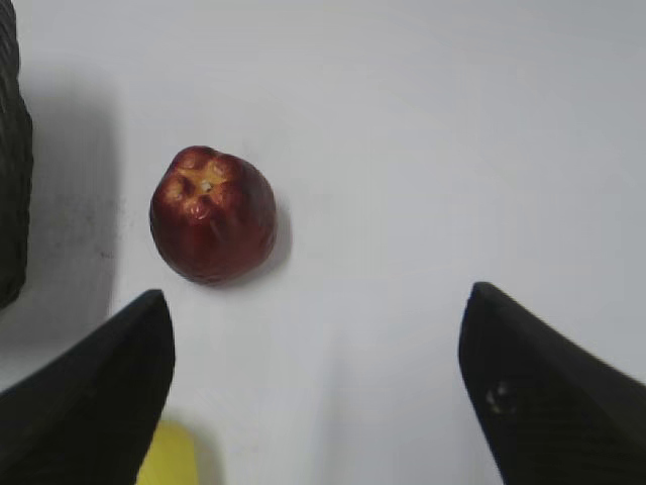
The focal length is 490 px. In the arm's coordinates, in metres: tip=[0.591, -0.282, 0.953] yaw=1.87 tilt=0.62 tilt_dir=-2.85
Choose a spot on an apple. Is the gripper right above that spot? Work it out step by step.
Apple: pixel (213, 213)
Where the gripper would land: (315, 325)
Offset right in the picture ≈ -0.045 m
Offset up in the picture ≈ 0.050 m
Picture right, in the arm's axes = (cos(yaw), sin(yaw)) = (cos(1.87), sin(1.87)) = (-0.295, 0.956)
Picture up, in the arm's axes = (-sin(yaw), cos(yaw)) = (-0.956, -0.295)
Move = offset right * picture right + offset up * picture up = -0.045 * (-0.295, 0.956) + 0.050 * (-0.956, -0.295) = (-0.035, -0.058) m
Goal = tip + move = (0.591, -0.282) + (-0.035, -0.058) = (0.556, -0.340) m
Distance to move = sqrt((-0.035)^2 + (-0.058)^2) = 0.068 m
Lined up (within 0.02 m)? 0.068 >= 0.02, so no
